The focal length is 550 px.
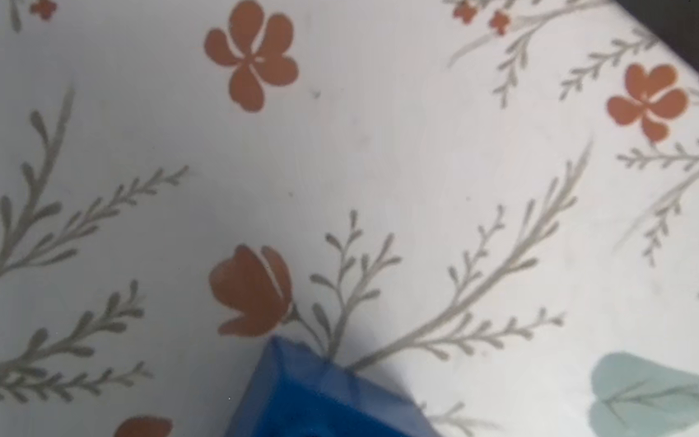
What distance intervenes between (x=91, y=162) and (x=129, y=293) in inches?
0.90

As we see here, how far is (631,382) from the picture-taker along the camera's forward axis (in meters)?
0.119

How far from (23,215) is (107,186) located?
1.5cm

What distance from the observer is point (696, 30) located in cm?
10.3

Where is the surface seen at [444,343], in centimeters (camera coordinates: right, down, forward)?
(1.7, 2.2, 10.9)

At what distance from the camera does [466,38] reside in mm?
104

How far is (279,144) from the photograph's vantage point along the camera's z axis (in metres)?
0.099

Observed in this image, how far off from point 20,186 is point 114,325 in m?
0.028

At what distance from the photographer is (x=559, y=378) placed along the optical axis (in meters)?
0.115

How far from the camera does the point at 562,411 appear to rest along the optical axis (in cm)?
11.6

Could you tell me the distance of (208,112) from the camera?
0.313ft

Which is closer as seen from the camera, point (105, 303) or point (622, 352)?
point (105, 303)

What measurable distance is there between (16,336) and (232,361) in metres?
0.039

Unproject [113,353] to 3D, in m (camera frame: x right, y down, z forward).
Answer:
(-0.043, 0.023, 0.096)

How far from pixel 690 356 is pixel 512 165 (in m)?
0.051

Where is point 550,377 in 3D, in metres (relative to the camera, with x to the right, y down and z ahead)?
(0.037, 0.028, 0.115)

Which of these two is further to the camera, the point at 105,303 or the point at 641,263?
the point at 641,263

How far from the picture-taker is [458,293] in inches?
4.28

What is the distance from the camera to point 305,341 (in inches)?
4.06

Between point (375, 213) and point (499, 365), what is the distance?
37mm
